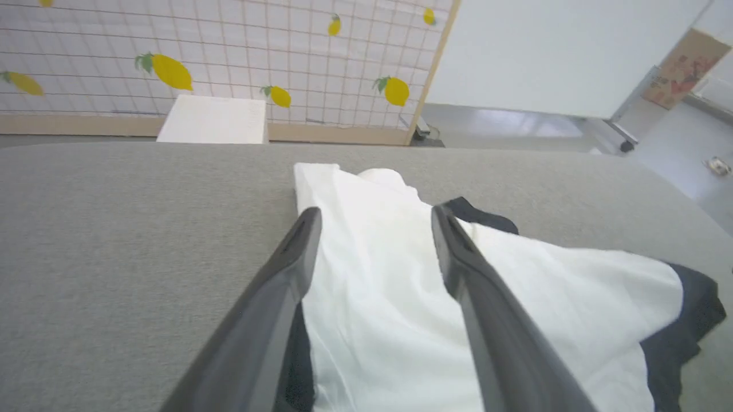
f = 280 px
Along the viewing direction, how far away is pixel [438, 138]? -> 108.9 cm
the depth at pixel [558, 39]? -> 102.3 cm
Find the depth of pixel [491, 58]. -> 102.9 cm
